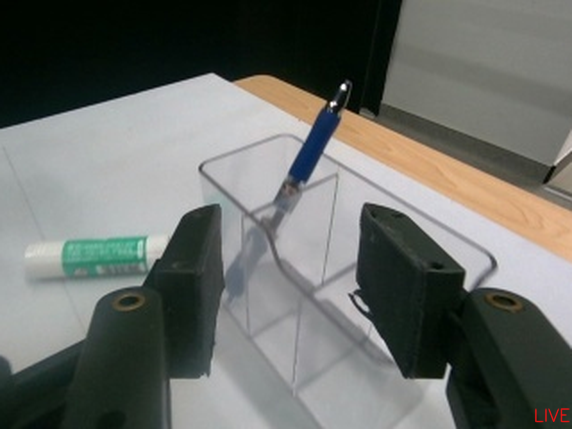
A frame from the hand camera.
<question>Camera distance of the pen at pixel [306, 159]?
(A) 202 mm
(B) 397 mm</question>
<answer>A</answer>
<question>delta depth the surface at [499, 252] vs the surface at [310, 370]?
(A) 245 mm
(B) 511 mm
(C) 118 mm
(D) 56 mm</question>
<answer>C</answer>
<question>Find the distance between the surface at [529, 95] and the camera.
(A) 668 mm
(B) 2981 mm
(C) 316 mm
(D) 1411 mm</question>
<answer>D</answer>
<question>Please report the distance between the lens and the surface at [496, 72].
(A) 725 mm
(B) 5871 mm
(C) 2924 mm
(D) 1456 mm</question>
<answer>D</answer>
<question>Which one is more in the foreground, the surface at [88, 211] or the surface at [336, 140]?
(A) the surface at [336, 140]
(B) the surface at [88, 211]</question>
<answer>B</answer>
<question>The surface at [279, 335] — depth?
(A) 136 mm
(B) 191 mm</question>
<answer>B</answer>
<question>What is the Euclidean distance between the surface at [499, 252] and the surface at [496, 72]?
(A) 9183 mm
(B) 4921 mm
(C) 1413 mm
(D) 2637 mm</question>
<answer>C</answer>
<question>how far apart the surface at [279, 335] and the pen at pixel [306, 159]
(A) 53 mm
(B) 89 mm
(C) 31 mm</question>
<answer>B</answer>
